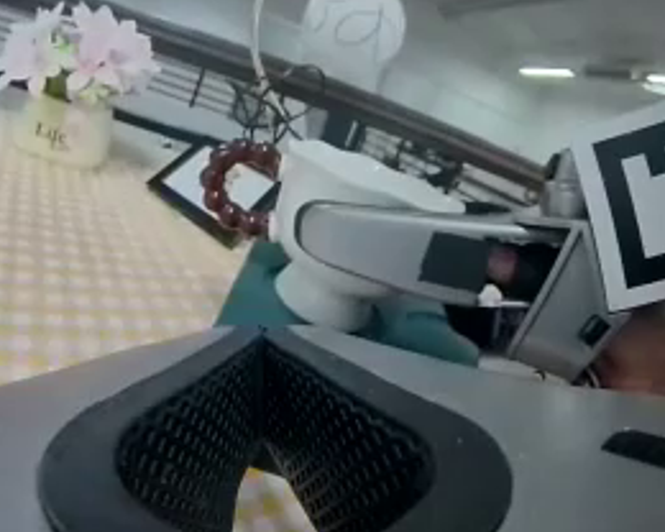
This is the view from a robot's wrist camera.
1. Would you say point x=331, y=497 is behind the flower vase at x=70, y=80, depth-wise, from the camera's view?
no
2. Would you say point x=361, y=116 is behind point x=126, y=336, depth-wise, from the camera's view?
yes
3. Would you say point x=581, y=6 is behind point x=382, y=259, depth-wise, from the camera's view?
yes
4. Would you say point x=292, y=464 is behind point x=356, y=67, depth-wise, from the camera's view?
no
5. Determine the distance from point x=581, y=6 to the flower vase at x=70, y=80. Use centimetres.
500.5 cm
